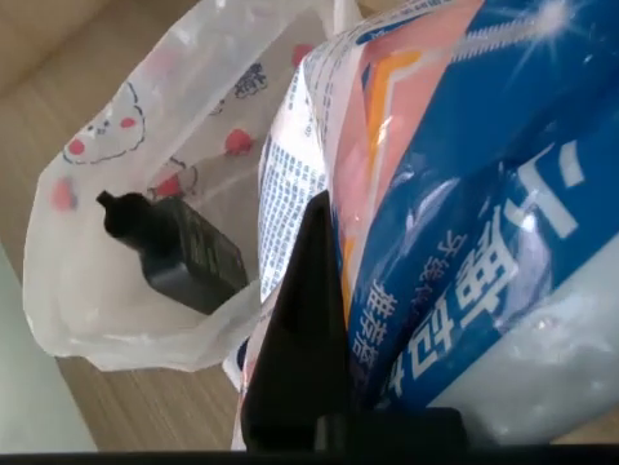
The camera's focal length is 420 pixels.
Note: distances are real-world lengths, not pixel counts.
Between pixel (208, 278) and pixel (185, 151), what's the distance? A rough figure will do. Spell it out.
fourteen centimetres
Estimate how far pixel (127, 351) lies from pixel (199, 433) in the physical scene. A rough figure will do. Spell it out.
nine centimetres
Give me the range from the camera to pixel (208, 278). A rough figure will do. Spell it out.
twenty-nine centimetres
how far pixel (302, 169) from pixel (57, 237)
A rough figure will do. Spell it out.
twenty-eight centimetres
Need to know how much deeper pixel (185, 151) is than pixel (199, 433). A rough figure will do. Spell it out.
five centimetres
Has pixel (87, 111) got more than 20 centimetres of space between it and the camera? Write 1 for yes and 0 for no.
1
